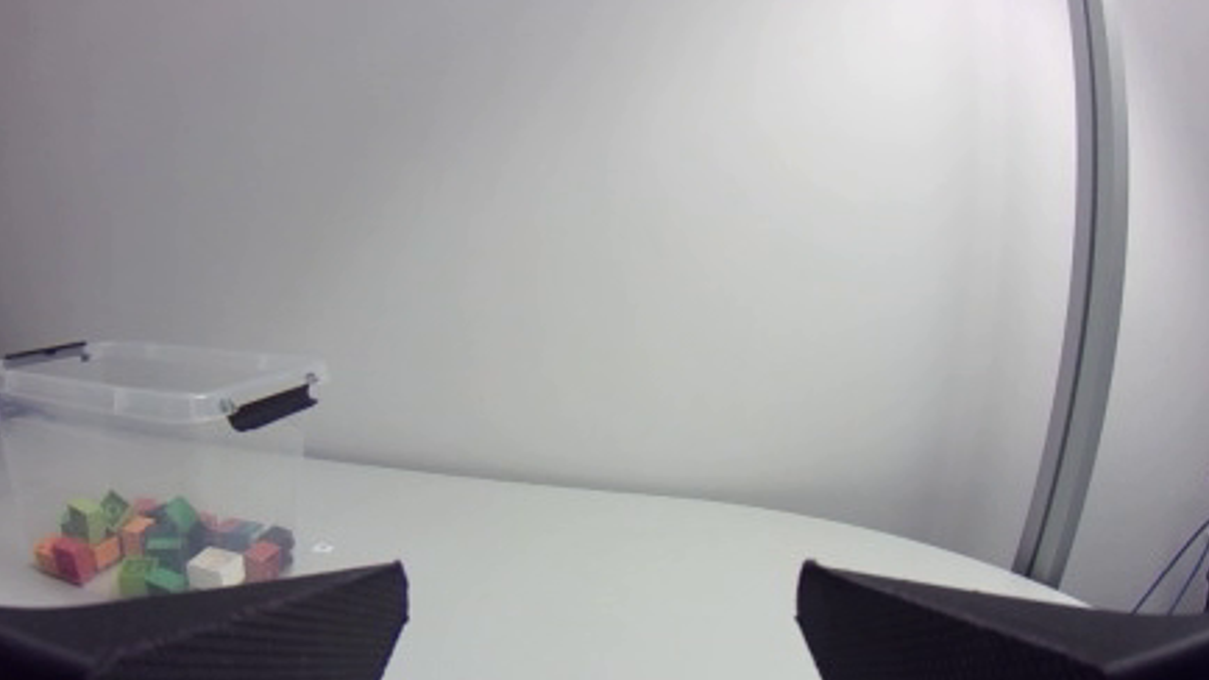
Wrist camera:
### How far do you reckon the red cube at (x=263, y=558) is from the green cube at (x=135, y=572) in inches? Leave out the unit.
4.2

